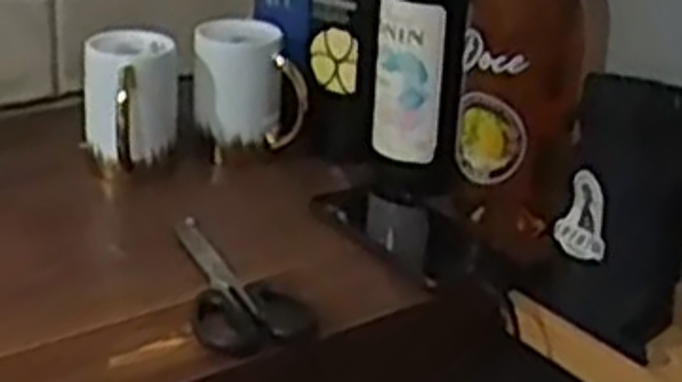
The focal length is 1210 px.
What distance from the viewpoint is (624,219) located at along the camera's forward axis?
2.652 ft

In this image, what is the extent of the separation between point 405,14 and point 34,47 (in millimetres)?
337

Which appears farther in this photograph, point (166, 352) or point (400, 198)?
point (400, 198)

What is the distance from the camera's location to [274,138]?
951 millimetres

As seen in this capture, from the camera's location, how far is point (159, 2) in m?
1.07

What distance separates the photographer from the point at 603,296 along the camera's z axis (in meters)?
0.82

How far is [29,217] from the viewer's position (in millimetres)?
884

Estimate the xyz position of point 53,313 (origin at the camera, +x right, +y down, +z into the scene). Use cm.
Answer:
(-17.6, 7.5, 74.8)

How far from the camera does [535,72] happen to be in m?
0.80

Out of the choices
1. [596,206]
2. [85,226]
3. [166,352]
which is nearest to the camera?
[166,352]

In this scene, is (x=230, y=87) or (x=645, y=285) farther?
(x=230, y=87)

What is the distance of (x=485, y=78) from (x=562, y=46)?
0.06 metres

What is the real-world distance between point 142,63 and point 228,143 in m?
0.10

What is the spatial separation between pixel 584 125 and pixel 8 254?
40.5cm

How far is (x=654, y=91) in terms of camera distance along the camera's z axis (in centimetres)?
76.3

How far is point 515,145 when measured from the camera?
2.683 ft

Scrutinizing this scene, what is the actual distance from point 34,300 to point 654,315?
406 millimetres

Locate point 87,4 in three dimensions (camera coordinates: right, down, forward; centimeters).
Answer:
(-21.5, -15.8, 102.7)

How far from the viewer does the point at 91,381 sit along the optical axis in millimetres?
687

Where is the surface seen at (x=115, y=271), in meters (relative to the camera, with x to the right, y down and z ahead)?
(-0.150, 0.054, 0.813)

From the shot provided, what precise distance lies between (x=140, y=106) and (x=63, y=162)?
0.298ft

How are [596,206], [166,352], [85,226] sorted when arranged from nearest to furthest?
[166,352] < [596,206] < [85,226]
